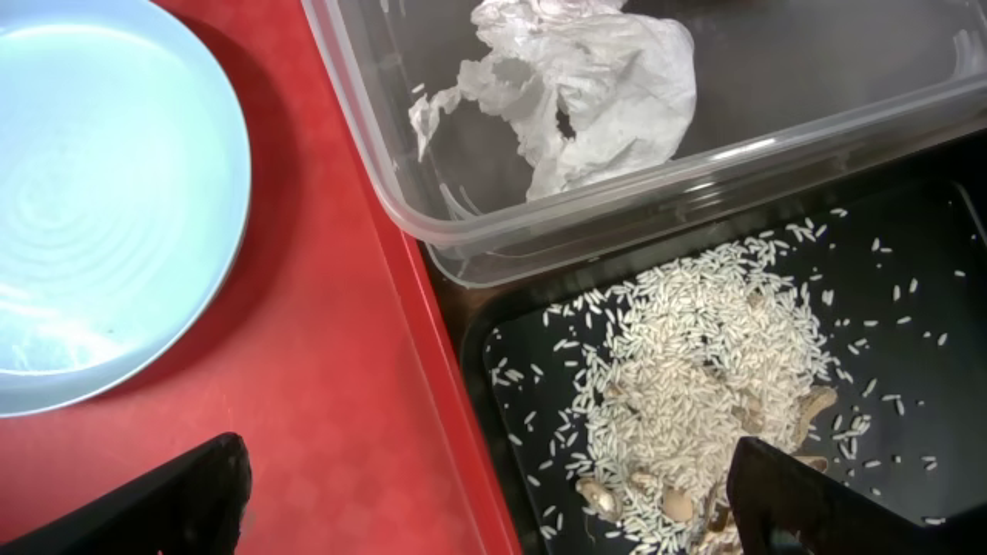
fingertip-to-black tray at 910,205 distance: 25.6cm
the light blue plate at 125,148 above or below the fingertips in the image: above
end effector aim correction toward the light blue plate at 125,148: left by 16.5cm and up by 3.0cm
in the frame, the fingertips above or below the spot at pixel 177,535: above
